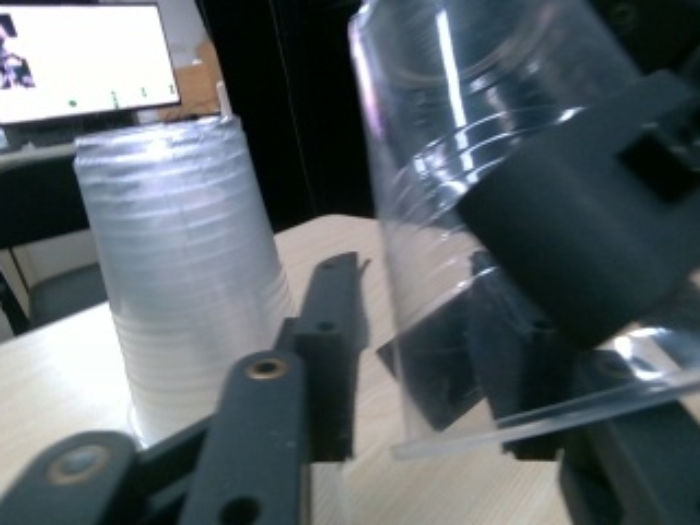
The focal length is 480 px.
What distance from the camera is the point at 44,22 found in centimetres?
151.3

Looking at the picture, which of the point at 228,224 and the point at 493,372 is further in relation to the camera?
the point at 228,224

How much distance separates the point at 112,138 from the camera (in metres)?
0.132

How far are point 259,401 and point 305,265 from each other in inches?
18.45

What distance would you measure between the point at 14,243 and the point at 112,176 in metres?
1.137

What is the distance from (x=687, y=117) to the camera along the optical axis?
0.062 meters

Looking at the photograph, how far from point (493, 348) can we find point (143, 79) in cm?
190.1

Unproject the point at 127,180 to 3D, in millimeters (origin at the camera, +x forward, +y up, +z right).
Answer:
(130, 22, -60)

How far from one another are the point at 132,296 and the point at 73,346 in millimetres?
347

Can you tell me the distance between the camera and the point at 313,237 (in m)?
0.627

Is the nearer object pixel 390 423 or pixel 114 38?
pixel 390 423

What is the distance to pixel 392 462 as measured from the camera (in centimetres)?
25.2

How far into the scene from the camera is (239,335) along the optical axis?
150 mm

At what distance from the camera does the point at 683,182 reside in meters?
0.059

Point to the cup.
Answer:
(432, 110)

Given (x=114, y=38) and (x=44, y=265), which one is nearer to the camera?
(x=44, y=265)

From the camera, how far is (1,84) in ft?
4.905

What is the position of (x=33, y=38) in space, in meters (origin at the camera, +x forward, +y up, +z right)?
(1.509, 0.698, -0.982)
